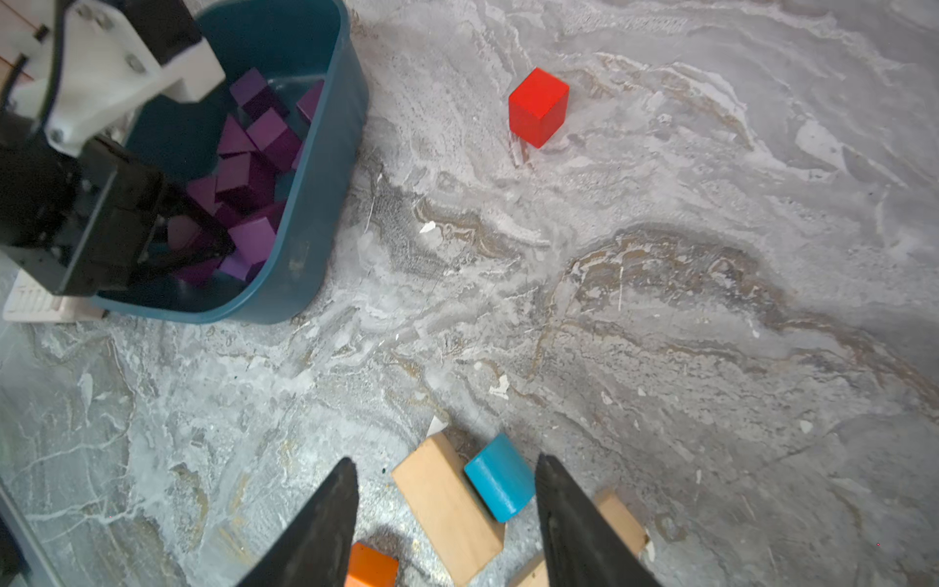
Euclidean distance to the gripper's fingertips: which is larger, that of the storage bin located at [330, 194] or that of the blue block located at [501, 480]? Name the object.
storage bin
Picture-wise, does getting the tan blocks to the storage bin located at [330, 194] require moving it down or up?
up
